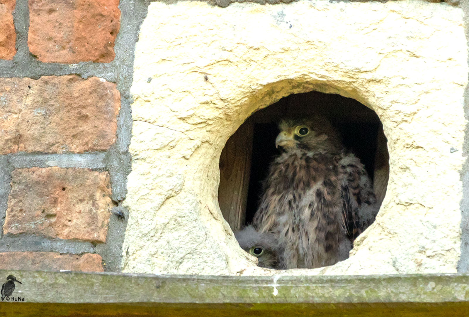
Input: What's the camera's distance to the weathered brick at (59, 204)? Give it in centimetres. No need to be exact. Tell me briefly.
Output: Depth: 72 cm.
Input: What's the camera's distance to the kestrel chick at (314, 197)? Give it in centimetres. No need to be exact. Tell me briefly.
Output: Depth: 90 cm.
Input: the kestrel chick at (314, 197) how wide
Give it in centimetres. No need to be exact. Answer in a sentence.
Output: I'd estimate 14 cm.
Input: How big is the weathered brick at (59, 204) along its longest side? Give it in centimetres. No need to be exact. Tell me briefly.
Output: Around 10 cm long.
